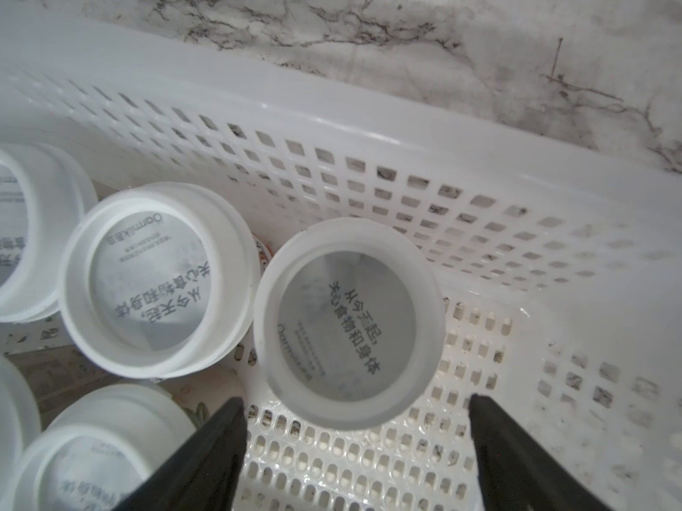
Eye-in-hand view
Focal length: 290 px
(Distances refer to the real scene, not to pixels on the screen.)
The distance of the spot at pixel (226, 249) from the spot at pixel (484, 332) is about 5.8 inches.
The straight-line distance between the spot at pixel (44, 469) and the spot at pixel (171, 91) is 5.4 inches.
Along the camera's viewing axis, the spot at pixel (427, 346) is 3.6 inches out.
